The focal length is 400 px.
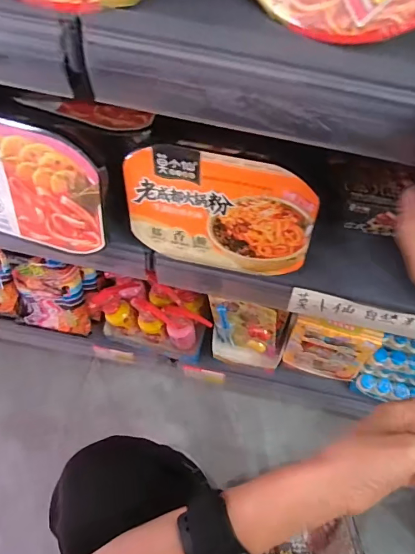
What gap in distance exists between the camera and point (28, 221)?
1.549 feet

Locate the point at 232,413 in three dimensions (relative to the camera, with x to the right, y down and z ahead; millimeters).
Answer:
(48, 262, 743)

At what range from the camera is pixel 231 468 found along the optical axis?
71.6 cm

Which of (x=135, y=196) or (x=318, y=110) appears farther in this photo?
(x=135, y=196)

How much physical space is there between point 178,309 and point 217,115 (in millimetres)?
358

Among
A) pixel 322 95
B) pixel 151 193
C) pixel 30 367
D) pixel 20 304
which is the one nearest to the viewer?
pixel 322 95

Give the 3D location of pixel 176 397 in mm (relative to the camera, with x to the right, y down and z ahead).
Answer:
(-59, 235, 763)

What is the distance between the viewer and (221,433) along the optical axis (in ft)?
2.416

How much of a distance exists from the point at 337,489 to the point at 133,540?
0.492ft

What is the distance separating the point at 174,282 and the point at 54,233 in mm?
144

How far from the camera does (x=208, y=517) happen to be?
0.258 meters

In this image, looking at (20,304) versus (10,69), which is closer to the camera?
(10,69)

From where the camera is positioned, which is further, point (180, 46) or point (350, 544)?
point (350, 544)

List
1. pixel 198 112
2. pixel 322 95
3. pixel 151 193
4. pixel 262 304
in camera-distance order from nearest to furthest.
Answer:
pixel 322 95 → pixel 198 112 → pixel 151 193 → pixel 262 304

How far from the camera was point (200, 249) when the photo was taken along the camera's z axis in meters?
0.462

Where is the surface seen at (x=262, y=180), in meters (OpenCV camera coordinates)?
(0.053, -0.087, 0.386)

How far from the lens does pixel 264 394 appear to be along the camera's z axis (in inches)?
29.77

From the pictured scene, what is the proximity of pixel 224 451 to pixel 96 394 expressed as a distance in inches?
10.83

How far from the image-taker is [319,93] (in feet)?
0.821

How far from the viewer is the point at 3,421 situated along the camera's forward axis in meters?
0.794

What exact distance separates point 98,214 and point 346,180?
26.0cm

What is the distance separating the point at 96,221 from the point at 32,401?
53.1cm

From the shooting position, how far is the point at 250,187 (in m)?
0.394
